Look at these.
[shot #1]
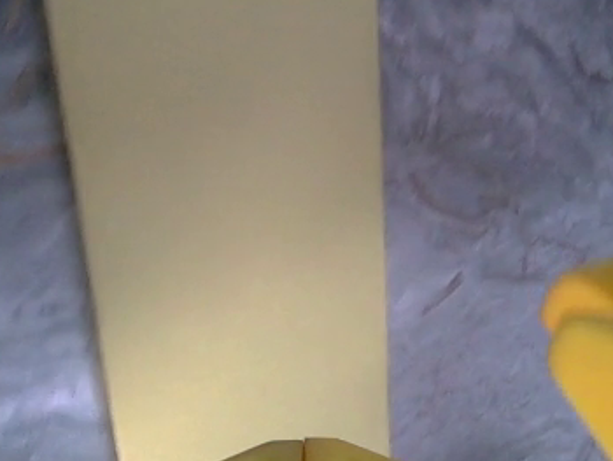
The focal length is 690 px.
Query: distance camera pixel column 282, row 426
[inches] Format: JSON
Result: {"value_in": 8.0}
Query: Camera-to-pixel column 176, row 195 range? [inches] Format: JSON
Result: {"value_in": 6.4}
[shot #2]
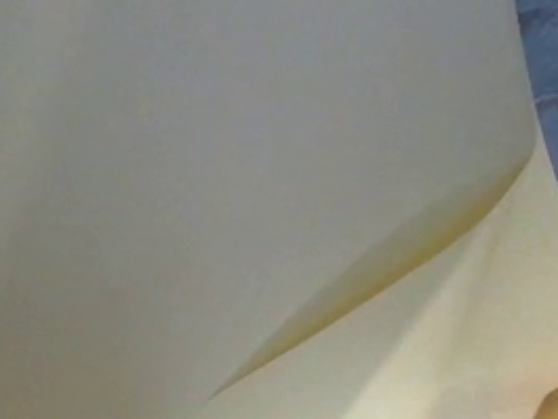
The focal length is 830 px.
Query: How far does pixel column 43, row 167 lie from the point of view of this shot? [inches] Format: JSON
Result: {"value_in": 2.6}
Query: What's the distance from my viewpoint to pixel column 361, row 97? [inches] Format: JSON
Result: {"value_in": 3.5}
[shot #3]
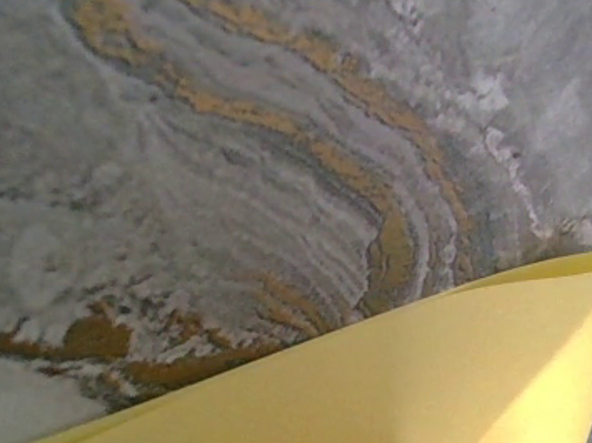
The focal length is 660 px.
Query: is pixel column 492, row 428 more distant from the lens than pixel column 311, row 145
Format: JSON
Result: {"value": true}
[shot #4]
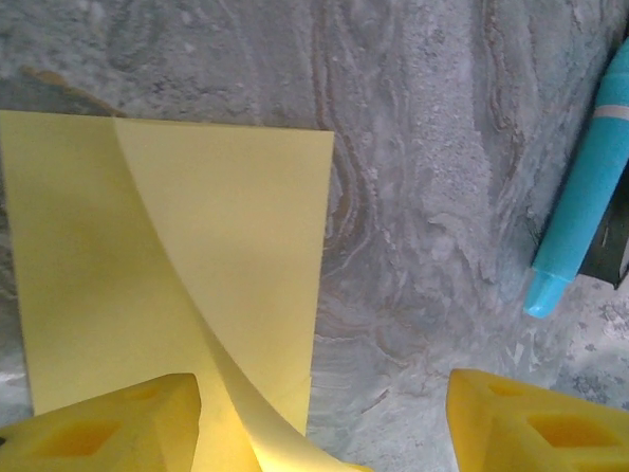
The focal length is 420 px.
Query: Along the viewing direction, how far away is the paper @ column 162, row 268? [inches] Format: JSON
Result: {"value_in": 4.6}
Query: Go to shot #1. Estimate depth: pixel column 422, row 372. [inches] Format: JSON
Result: {"value_in": 9.7}
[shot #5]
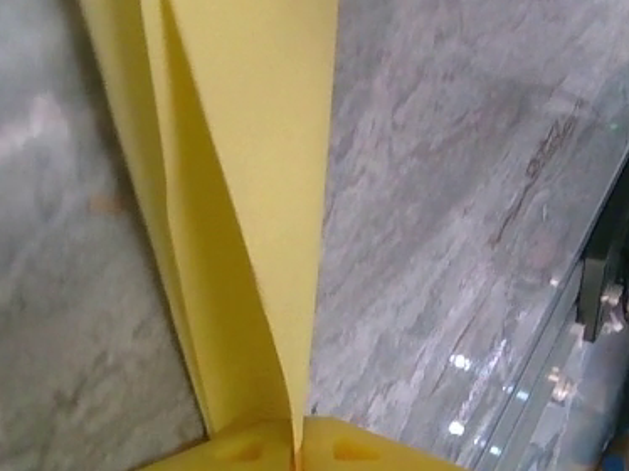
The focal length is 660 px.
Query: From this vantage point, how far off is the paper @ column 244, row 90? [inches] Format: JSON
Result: {"value_in": 2.8}
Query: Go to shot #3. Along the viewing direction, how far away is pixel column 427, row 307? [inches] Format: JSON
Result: {"value_in": 3.0}
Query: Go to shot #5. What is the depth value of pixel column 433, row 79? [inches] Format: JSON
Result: {"value_in": 4.6}
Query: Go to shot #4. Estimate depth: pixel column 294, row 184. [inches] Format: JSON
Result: {"value_in": 5.6}
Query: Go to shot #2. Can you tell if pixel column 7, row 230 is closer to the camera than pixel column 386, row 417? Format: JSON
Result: {"value": true}
